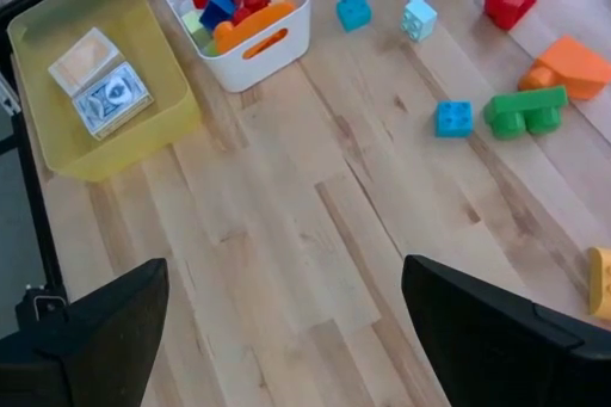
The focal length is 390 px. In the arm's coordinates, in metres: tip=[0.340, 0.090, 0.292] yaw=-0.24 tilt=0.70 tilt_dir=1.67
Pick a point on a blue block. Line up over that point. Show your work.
Blue block: pixel (455, 111)
Going straight down, the gripper lands at: (353, 315)
Offset right in the picture ≈ 0.118 m
Offset up in the picture ≈ 0.201 m
Picture right, in the arm's axes = (cos(yaw), sin(yaw)) = (cos(-0.24), sin(-0.24)) = (0.971, -0.238)
Picture up, in the arm's axes = (-sin(yaw), cos(yaw)) = (0.238, 0.971)
Move = offset right × picture right + offset up × picture up = 0.118 × (0.971, -0.238) + 0.201 × (0.238, 0.971) = (0.162, 0.167) m
New position = tip + move = (0.340, 0.090) + (0.162, 0.167) = (0.502, 0.257) m
Distance to move = √(0.162² + 0.167²) = 0.233 m
Lined up to begin with (within 0.02 m)? 0.233 ≥ 0.02, so no
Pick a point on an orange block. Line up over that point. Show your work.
Orange block: pixel (568, 66)
Going straight down, the gripper lands at: (353, 315)
Offset right in the picture ≈ 0.224 m
Offset up in the picture ≈ 0.231 m
Picture right, in the arm's axes = (cos(yaw), sin(yaw)) = (cos(-0.24), sin(-0.24)) = (0.971, -0.238)
Picture up, in the arm's axes = (-sin(yaw), cos(yaw)) = (0.238, 0.971)
Move = offset right × picture right + offset up × picture up = 0.224 × (0.971, -0.238) + 0.231 × (0.238, 0.971) = (0.272, 0.171) m
New position = tip + move = (0.340, 0.090) + (0.272, 0.171) = (0.612, 0.261) m
Distance to move = √(0.272² + 0.171²) = 0.321 m
Lined up to begin with (within 0.02 m)? 0.321 ≥ 0.02, so no
